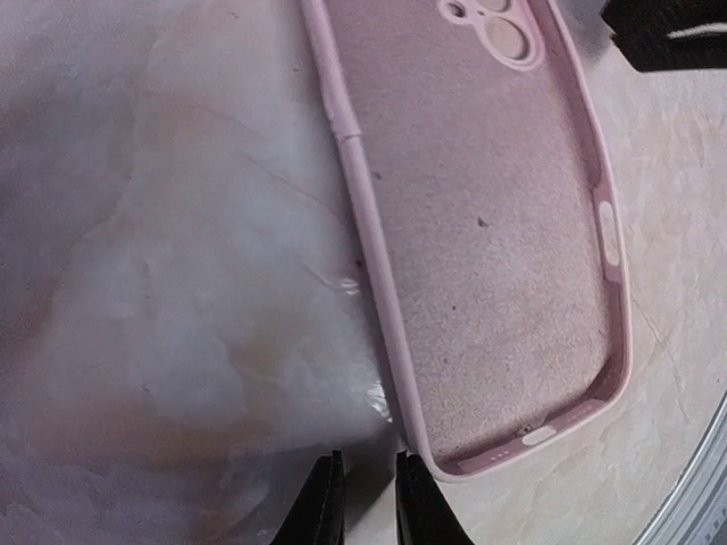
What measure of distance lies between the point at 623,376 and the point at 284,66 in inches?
5.78

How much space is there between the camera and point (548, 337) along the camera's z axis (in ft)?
0.357

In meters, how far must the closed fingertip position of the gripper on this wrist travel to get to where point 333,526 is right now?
0.022

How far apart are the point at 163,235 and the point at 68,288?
1.10 inches

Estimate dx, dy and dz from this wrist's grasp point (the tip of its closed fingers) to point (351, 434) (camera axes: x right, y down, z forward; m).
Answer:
(-0.005, -0.010, 0.002)

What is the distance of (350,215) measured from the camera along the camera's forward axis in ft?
0.308

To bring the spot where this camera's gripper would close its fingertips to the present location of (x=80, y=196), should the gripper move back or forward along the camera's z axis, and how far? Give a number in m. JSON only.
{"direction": "back", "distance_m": 0.017}

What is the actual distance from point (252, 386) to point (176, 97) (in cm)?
7.2

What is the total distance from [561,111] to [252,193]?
9.4 cm

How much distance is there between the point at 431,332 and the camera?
3.91 inches

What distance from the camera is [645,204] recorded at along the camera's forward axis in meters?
0.122

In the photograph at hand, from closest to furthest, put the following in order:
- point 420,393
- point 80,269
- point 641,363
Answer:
point 80,269 < point 420,393 < point 641,363

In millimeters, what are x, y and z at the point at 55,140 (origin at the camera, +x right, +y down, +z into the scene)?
(-76, -33, 74)

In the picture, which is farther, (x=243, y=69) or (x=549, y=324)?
(x=549, y=324)

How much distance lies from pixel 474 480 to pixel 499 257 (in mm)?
67

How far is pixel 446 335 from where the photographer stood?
0.100 meters

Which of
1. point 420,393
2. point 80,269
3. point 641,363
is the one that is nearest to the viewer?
point 80,269

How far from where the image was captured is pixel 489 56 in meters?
0.100

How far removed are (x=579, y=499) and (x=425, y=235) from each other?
0.119 meters

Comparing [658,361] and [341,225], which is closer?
[341,225]

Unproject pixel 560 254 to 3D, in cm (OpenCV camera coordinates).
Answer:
(5.7, -0.5, 10.7)

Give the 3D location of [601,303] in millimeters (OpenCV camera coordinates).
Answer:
(77, 10, 114)

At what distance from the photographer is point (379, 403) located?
9.8cm

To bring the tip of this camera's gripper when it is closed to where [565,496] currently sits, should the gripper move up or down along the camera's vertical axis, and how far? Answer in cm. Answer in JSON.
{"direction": "down", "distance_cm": 3.1}

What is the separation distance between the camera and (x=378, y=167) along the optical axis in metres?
0.093

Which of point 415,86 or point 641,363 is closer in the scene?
point 415,86

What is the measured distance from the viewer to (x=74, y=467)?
0.078 metres
